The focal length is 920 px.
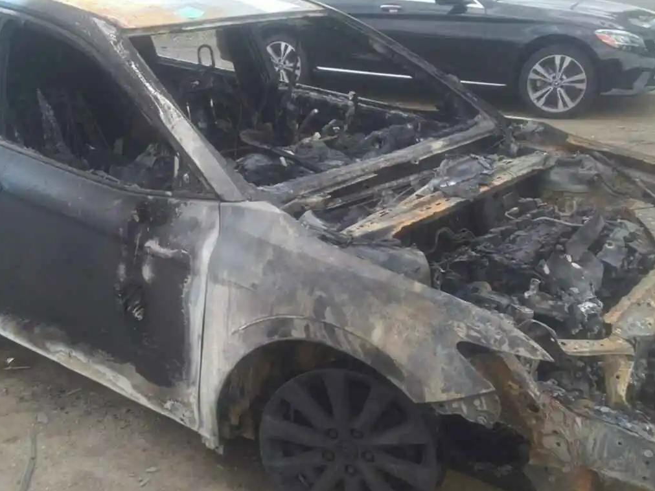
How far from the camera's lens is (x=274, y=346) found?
10.0 ft

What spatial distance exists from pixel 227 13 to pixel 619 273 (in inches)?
74.7

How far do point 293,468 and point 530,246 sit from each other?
3.86ft

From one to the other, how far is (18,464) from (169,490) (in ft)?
2.04

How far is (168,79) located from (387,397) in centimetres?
199

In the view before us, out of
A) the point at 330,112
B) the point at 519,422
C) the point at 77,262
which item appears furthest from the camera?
the point at 330,112

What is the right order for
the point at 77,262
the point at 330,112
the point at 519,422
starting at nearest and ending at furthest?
1. the point at 519,422
2. the point at 77,262
3. the point at 330,112

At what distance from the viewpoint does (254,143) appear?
13.6 feet

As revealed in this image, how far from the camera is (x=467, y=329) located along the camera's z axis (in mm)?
2651

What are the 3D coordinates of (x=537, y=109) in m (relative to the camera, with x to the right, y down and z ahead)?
(2.05, -1.34, 9.11)

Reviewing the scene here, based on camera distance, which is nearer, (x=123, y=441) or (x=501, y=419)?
(x=501, y=419)

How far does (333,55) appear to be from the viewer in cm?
525

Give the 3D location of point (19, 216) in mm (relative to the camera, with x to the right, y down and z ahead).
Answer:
(-1169, -111, 3441)

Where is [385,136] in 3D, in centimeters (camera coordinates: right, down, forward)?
(26, -49, 413)

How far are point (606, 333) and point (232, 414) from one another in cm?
127

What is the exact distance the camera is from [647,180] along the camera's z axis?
417cm

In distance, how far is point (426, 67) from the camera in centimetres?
434

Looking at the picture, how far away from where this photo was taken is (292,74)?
520cm

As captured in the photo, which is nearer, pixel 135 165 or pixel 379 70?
pixel 135 165

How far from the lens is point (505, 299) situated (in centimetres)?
304

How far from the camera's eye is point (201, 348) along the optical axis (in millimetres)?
3105

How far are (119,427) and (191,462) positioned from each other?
1.33ft

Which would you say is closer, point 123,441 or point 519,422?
point 519,422
